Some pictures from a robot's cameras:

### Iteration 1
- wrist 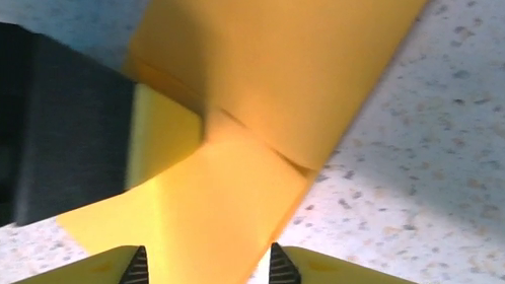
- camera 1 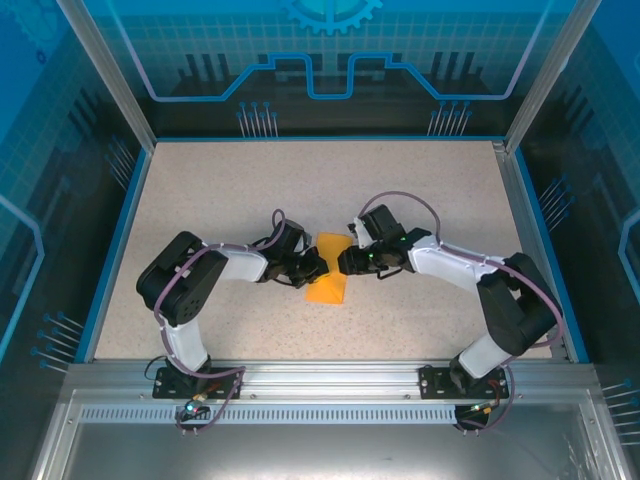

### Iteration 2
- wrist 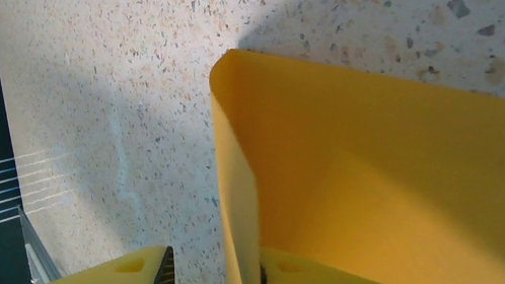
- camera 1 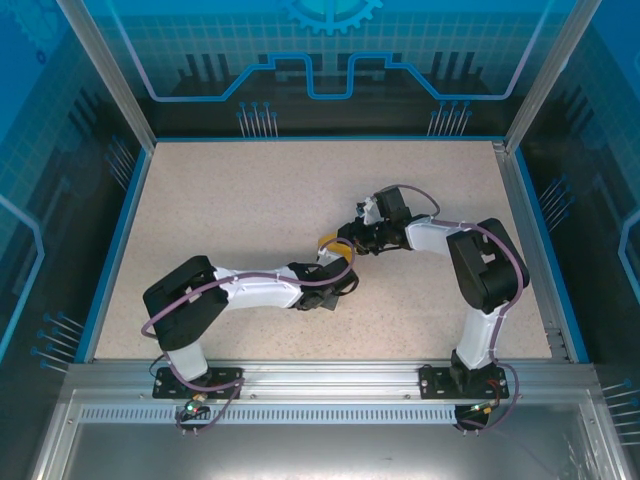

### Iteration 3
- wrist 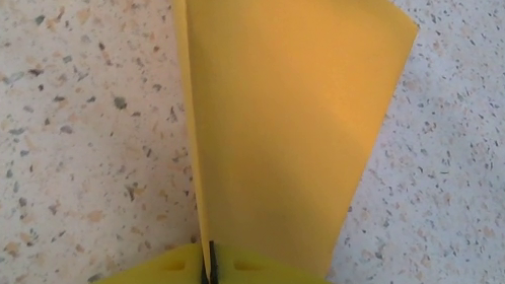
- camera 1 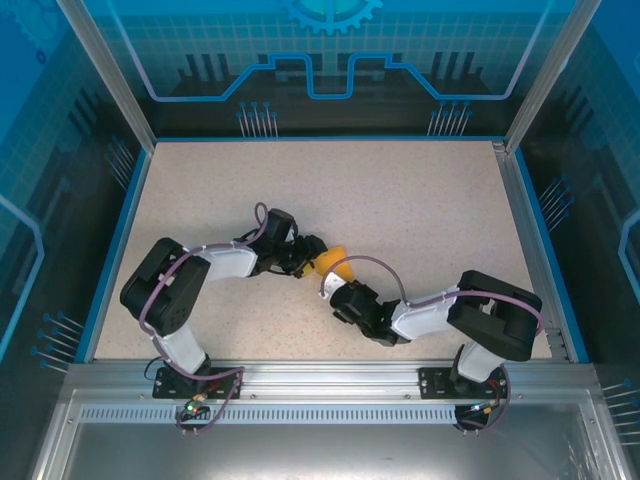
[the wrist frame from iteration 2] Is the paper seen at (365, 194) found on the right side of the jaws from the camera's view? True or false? true
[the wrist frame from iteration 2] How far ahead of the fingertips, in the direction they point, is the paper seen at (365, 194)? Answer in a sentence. Looking down the gripper's axis, the fingertips are behind the paper seen at (365, 194) by 2.4 cm.
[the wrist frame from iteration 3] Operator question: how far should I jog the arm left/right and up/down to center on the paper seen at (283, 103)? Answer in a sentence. To point right at the paper seen at (283, 103), I need to shift 2.5 cm right and 1.7 cm up.
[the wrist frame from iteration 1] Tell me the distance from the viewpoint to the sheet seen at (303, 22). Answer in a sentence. Looking through the camera, the sheet seen at (303, 22) is about 14.0 cm away.
